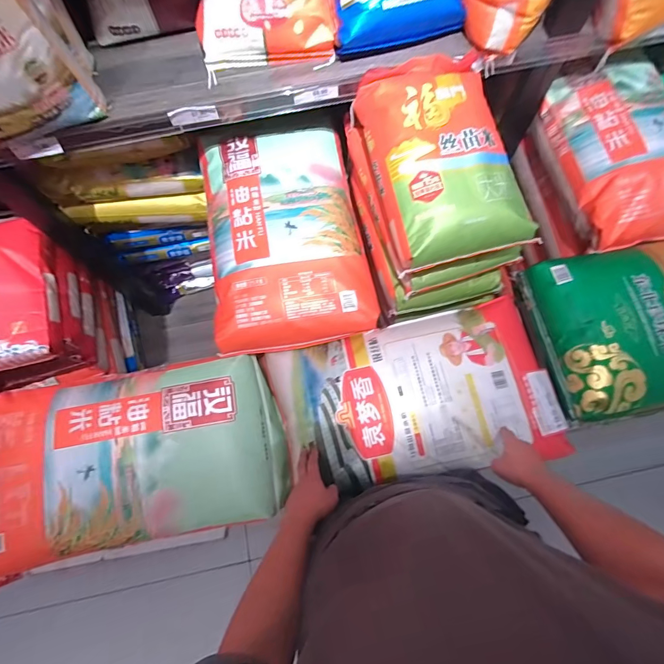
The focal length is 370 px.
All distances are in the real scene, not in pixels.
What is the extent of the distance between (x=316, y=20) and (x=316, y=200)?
0.35 m

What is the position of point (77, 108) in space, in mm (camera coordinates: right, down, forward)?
(-494, -433, 721)

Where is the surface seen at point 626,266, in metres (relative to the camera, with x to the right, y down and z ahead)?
(0.654, -0.146, 0.825)

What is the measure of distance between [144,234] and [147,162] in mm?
296

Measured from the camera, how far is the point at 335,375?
0.81 metres

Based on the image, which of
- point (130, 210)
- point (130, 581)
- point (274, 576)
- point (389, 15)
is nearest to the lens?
point (274, 576)

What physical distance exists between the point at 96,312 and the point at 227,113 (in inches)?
32.22

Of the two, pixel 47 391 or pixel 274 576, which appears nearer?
pixel 274 576

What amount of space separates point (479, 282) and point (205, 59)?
78.4 cm

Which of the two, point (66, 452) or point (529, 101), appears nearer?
point (66, 452)

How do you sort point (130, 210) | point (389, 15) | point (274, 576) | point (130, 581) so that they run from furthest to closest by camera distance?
point (130, 581)
point (130, 210)
point (389, 15)
point (274, 576)

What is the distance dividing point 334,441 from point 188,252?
95.8 centimetres

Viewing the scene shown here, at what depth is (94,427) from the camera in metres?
0.78

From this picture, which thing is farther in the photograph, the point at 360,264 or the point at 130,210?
the point at 130,210

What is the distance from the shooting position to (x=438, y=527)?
1.331 ft

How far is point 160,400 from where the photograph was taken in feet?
2.64

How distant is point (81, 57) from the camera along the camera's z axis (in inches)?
30.13

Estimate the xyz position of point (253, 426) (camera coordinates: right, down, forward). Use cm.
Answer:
(-17.6, 21.2, 83.4)

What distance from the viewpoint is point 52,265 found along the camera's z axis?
42.17 inches

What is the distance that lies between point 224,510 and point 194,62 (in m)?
0.97

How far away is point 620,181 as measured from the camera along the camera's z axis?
2.831 ft

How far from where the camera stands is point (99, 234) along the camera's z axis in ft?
3.93

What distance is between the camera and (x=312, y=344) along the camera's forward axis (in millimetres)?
856
